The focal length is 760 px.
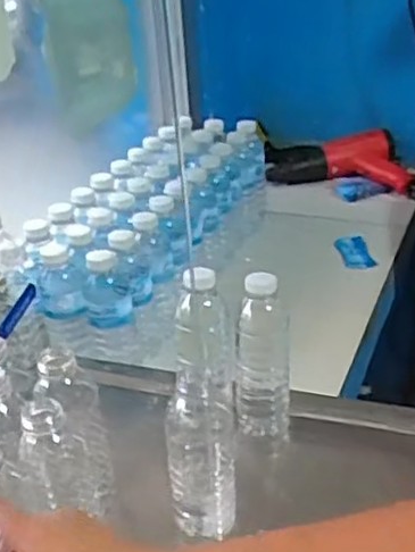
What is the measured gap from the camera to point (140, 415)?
2.813ft

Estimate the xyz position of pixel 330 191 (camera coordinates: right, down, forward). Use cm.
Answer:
(23.2, -15.8, 145.5)

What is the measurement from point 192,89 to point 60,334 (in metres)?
0.77

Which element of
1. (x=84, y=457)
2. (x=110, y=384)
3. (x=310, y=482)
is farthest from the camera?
(x=110, y=384)

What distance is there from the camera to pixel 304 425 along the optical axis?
31.70 inches

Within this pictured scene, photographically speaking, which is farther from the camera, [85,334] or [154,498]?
[85,334]

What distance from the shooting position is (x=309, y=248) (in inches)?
54.24

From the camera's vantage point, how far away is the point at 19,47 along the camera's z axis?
3.587 feet

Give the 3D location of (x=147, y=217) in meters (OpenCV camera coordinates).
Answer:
(-0.074, -0.071, 1.000)

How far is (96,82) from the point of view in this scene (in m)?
1.19

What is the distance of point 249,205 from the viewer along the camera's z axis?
1.30 meters

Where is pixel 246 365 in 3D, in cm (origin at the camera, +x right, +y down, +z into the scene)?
(3.9, 9.1, 77.4)

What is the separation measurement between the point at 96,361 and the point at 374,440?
0.35m

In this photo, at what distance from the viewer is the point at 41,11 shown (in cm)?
107.0

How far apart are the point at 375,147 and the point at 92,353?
80.3 cm

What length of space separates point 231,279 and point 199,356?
452 mm

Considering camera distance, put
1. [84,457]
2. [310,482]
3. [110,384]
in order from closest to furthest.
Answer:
[84,457] → [310,482] → [110,384]

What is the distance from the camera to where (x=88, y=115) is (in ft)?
3.97

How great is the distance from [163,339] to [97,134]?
15.78 inches

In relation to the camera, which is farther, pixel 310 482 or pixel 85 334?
pixel 85 334

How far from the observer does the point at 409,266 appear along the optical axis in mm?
1482

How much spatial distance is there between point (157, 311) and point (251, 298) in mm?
270
